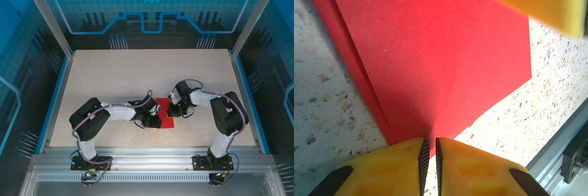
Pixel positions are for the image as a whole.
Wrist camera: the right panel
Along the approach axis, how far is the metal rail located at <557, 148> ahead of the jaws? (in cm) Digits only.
10.0
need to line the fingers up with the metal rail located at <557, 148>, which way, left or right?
right
